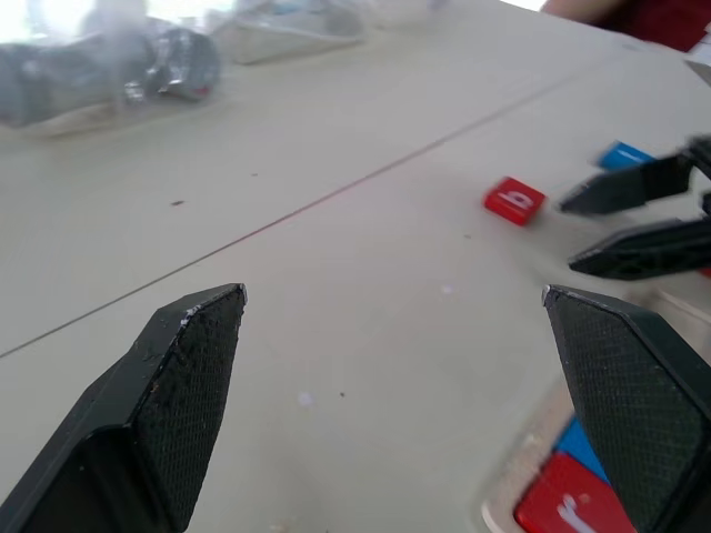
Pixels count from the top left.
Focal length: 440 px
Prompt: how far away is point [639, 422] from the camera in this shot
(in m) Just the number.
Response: 0.068

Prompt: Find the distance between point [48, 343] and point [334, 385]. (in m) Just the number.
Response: 0.125

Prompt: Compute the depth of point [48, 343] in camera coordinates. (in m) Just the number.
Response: 0.186

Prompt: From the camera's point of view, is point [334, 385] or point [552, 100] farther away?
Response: point [552, 100]

